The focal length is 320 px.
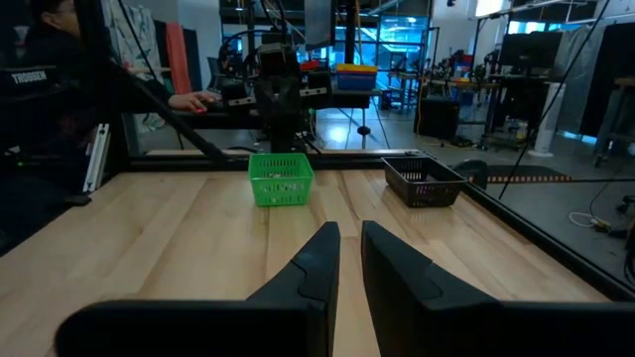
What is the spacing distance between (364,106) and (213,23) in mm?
5000

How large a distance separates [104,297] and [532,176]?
3822 millimetres

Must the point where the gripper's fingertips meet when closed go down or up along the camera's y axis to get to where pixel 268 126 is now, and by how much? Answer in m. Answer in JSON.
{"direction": "up", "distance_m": 0.138}

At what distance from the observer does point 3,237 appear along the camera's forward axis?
17.55 inches

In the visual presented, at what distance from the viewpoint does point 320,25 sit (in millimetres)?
1034

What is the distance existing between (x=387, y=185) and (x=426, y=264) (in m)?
0.614

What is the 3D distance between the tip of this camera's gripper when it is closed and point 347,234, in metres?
0.384

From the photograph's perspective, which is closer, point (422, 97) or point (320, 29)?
point (320, 29)

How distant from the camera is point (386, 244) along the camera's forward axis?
0.280 feet

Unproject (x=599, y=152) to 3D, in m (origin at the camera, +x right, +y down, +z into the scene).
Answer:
(3.196, -0.317, 3.638)

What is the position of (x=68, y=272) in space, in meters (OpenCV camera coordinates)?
(-0.302, 0.111, 0.381)

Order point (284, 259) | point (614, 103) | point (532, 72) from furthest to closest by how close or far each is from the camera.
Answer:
point (532, 72), point (614, 103), point (284, 259)

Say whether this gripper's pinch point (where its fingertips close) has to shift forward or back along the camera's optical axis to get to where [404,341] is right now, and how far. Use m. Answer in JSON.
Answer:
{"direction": "back", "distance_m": 0.042}

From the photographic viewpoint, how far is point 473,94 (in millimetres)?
4857

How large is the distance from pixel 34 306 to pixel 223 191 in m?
0.332

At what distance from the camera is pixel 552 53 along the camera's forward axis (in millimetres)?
3820

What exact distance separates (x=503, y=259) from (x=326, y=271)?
452 mm

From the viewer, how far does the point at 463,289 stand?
0.062 meters

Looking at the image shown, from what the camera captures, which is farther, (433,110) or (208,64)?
(208,64)

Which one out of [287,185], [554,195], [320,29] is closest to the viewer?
[287,185]

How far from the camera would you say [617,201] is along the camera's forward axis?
106.93 inches

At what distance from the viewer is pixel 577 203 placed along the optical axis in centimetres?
266.9

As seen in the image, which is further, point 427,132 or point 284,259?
point 427,132

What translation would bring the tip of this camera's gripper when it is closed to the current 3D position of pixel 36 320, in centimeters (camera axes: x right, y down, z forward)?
(-28.8, 11.9, 20.2)

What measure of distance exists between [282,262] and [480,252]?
0.910ft

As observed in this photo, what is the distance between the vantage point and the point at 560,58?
4049 mm

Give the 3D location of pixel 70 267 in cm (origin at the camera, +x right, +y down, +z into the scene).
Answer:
(-30.6, 10.7, 38.9)
